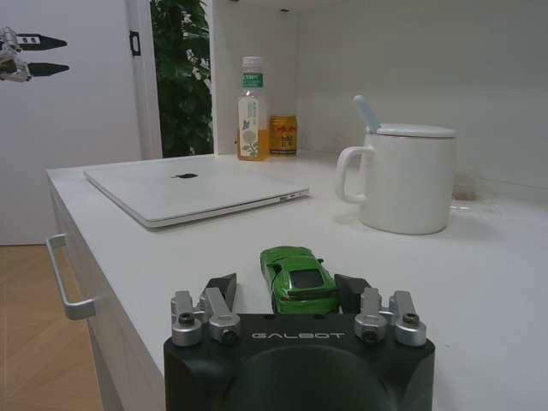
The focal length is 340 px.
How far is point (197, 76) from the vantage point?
256.3 centimetres

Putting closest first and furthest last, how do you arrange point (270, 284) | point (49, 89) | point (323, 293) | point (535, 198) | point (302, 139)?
1. point (323, 293)
2. point (270, 284)
3. point (535, 198)
4. point (302, 139)
5. point (49, 89)

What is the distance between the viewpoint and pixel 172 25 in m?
2.44

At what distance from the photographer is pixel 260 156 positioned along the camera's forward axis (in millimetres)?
693

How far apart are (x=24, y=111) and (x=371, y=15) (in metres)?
1.91

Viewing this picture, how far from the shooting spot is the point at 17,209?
1964 mm

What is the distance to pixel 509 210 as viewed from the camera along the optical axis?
0.39 metres

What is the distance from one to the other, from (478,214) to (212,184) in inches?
12.50

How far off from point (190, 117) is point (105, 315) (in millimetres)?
2455

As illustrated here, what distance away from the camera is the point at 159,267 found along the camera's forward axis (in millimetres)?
248

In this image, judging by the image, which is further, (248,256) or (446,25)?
(446,25)

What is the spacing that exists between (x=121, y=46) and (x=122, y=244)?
75.64 inches

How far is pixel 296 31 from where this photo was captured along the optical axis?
2.712ft

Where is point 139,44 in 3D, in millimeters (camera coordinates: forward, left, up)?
(1880, 734, 915)

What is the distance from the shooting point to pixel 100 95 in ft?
6.12

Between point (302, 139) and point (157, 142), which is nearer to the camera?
point (302, 139)

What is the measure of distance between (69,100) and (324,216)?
6.439ft

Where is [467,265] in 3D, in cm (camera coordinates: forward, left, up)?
(25.2, -15.0, -4.5)

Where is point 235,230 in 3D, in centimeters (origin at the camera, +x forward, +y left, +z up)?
(31.9, 3.3, -2.2)

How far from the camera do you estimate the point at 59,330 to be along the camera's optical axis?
4.340ft

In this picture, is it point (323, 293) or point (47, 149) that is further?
point (47, 149)

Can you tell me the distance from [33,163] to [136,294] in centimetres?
211.9

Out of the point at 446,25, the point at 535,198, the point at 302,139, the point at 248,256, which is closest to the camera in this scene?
the point at 248,256
